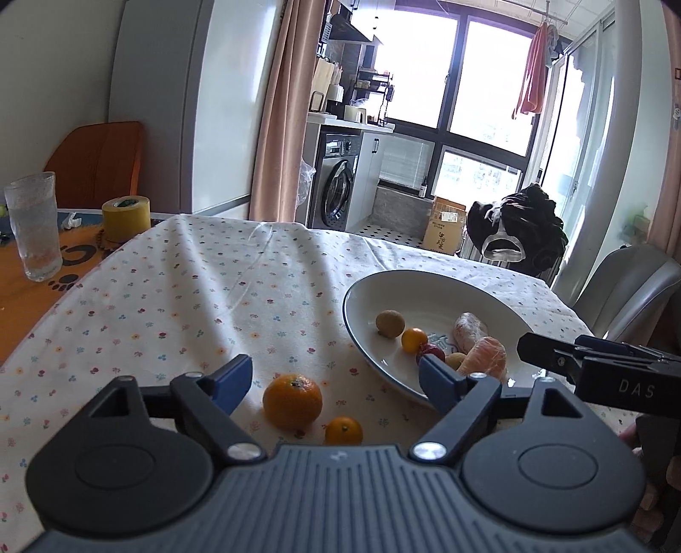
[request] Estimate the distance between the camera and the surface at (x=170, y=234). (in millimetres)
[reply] Approximately 406mm
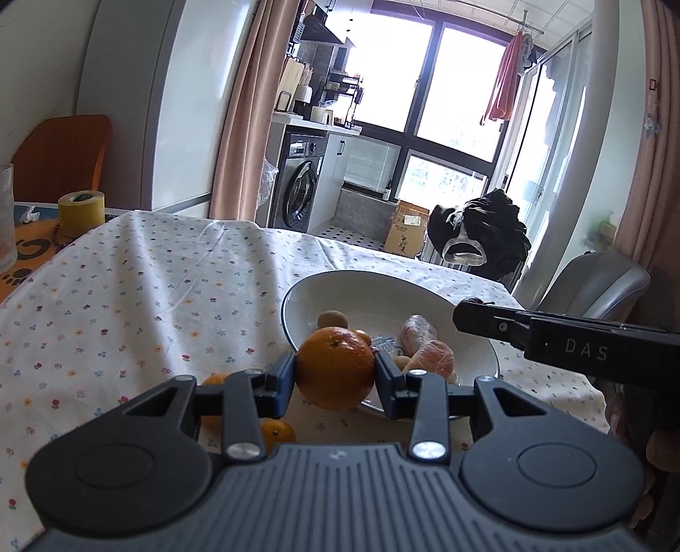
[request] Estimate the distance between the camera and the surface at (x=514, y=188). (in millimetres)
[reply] Approximately 1829mm
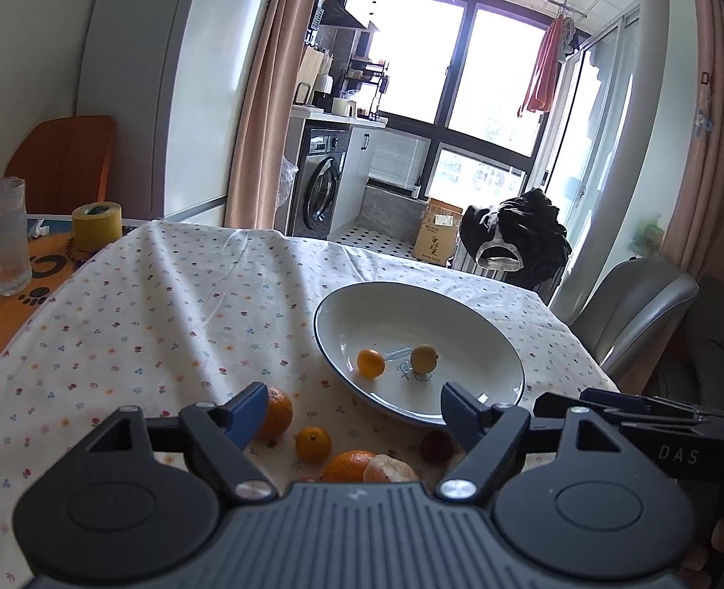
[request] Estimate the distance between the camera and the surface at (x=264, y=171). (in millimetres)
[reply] Approximately 1214mm
